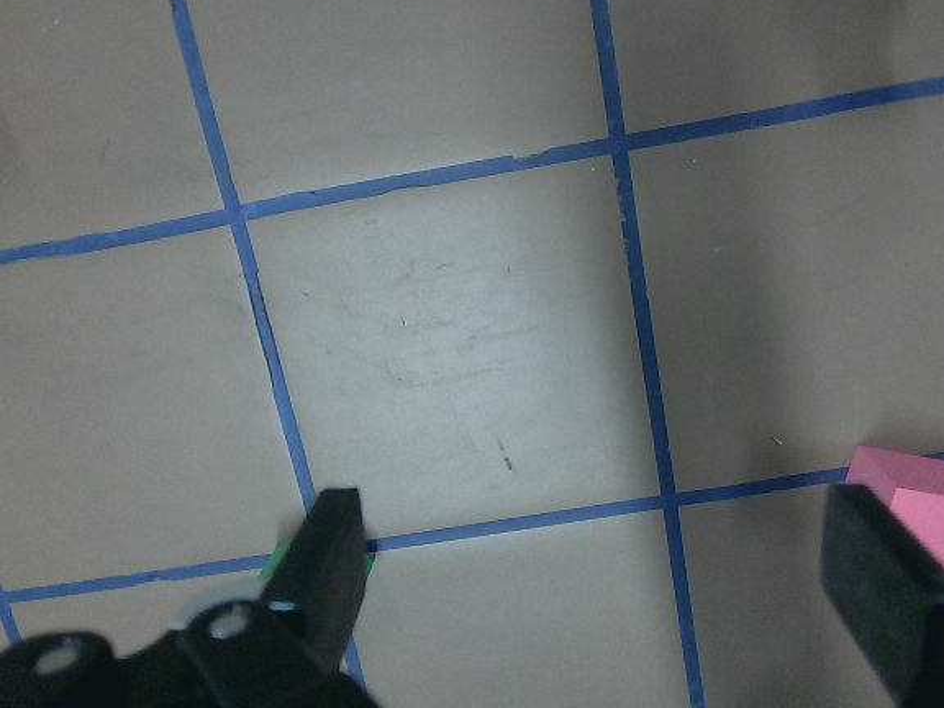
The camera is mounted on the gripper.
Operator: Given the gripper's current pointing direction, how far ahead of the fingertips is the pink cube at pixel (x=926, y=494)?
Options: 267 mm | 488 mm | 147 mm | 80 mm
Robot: 267 mm
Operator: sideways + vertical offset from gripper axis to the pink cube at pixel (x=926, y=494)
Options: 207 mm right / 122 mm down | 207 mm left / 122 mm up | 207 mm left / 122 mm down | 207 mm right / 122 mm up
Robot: 207 mm right / 122 mm down
